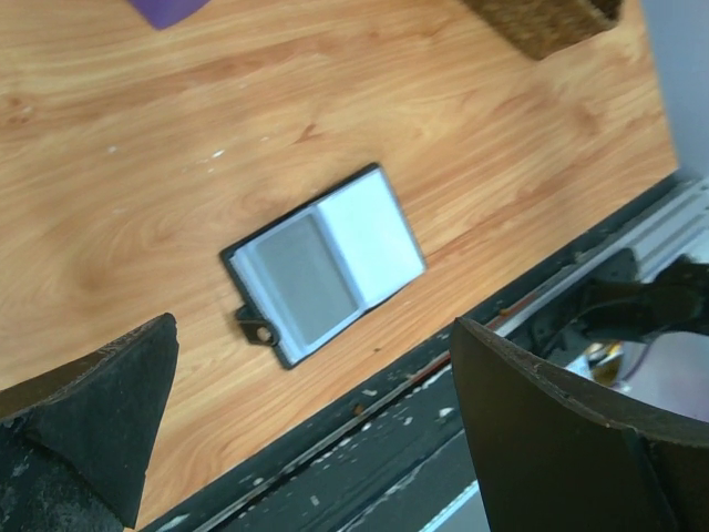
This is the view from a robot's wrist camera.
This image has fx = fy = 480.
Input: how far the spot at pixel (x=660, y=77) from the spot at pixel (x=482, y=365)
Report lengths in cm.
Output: 72 cm.
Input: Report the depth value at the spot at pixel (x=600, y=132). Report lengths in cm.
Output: 57 cm.
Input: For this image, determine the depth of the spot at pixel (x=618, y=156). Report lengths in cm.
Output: 59 cm.
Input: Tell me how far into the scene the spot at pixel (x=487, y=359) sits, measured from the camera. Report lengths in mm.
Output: 121 mm.
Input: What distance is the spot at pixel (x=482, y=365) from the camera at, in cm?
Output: 12 cm.
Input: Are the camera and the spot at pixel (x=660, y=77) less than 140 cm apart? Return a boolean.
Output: True
